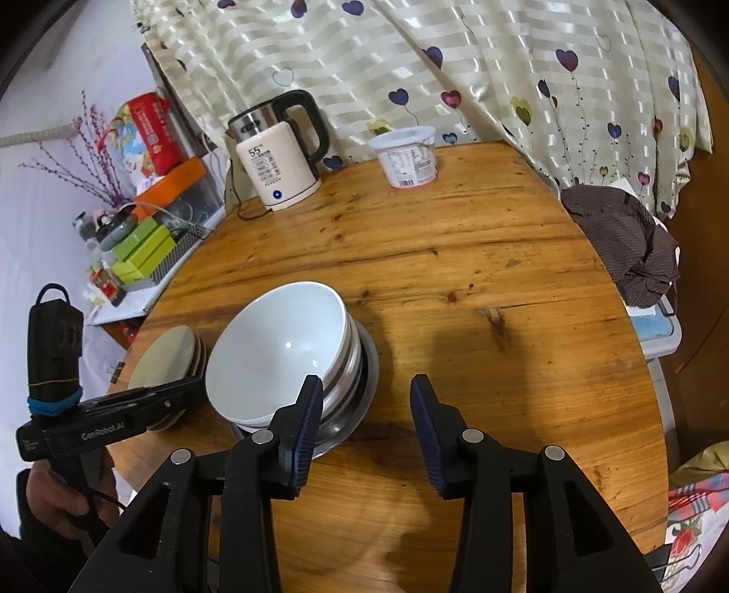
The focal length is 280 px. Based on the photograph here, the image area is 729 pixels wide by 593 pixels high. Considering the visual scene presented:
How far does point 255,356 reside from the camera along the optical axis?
20.9 cm

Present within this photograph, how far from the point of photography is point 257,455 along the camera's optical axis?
0.07 metres

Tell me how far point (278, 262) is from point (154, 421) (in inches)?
11.95

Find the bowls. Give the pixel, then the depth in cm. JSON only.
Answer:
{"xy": [278, 347], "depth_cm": 21.9}

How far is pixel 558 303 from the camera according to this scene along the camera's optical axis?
0.20 meters

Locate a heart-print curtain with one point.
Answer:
(456, 55)

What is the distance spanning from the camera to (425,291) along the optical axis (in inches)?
10.53

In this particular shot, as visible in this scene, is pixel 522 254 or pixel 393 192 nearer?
pixel 522 254

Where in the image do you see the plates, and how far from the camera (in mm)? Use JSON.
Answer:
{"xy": [169, 361], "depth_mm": 295}

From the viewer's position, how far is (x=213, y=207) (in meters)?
0.81

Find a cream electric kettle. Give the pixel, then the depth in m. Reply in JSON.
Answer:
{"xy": [278, 160], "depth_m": 0.494}

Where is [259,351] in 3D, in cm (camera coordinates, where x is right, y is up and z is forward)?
(-8.4, -3.4, 21.2)

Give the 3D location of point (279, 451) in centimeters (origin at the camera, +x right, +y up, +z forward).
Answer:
(-2.5, -4.2, 7.3)

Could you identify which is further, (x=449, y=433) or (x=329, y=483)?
(x=329, y=483)

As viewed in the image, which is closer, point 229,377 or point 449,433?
point 449,433

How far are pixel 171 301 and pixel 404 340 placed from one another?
48.9 cm

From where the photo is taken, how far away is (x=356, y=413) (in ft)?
0.54

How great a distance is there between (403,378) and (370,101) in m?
0.65

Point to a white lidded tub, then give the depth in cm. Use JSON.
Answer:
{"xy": [408, 158], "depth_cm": 38.7}

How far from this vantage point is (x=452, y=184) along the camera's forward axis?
16.00 inches

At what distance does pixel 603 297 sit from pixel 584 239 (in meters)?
0.09

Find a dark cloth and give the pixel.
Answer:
(624, 237)

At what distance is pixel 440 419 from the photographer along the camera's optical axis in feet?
0.28
